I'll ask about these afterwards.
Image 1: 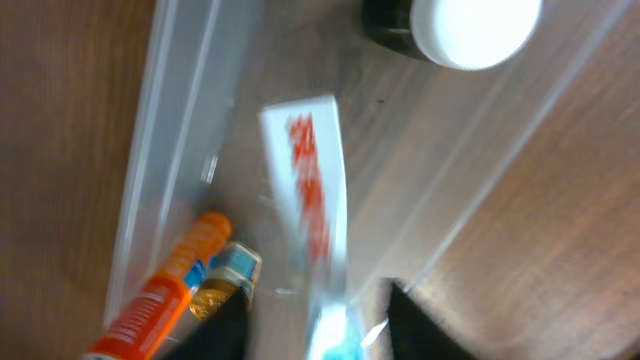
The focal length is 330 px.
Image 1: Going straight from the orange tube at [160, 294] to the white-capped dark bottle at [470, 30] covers 18.5 centimeters.
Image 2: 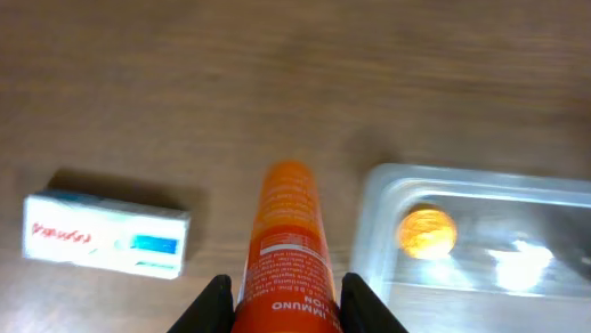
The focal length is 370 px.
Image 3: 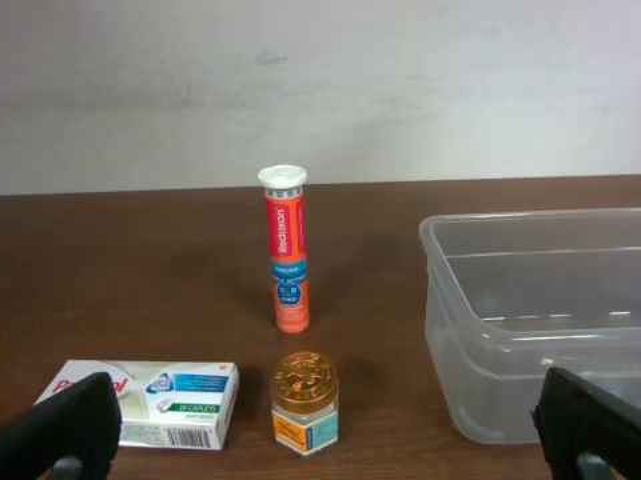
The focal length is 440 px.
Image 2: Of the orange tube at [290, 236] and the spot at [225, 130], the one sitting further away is the spot at [225, 130].
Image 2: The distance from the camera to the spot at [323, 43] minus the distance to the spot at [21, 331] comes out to -4.5 centimeters.
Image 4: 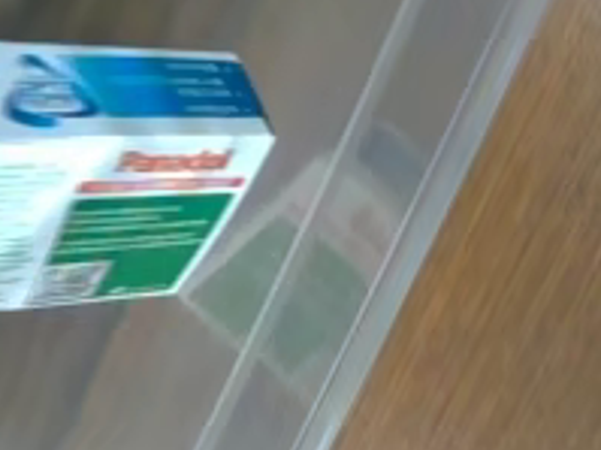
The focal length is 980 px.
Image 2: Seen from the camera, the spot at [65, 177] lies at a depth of 29.9 centimeters.
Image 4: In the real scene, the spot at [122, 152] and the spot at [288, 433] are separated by 11.1 centimeters, point to point.
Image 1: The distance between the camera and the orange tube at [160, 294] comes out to 17.4 centimeters.
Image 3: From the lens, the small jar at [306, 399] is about 24.0 centimeters away.
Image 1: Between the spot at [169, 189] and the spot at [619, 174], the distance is 32.5 centimeters.
